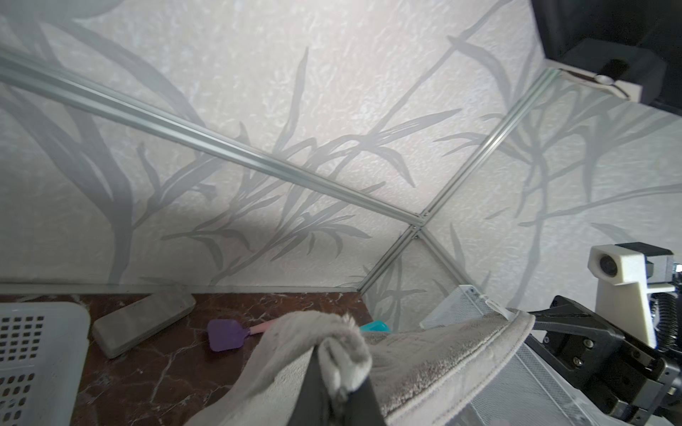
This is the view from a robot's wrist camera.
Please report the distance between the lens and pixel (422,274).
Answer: 35 inches
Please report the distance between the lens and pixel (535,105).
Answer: 28 inches
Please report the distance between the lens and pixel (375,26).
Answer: 17 inches
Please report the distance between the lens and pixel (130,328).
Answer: 18 inches
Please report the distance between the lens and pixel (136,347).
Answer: 18 inches
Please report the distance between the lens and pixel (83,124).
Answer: 14 inches
